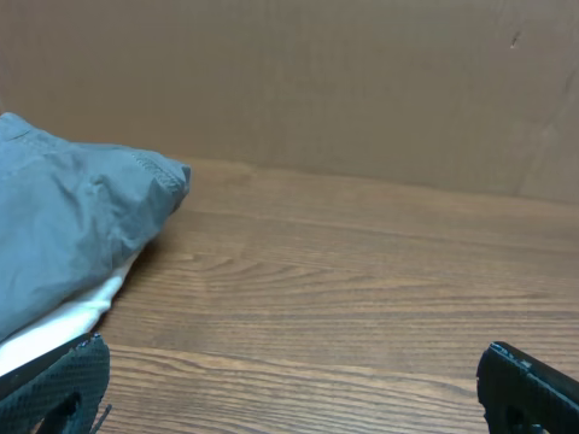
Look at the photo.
gripper lateral delta to the light blue garment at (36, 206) = Left by 19.0cm
the light blue garment forward offset from the fingertips along the tool axis = 18.8cm
